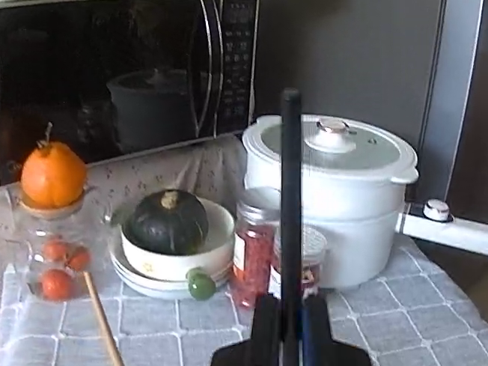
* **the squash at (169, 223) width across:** 10.1 cm
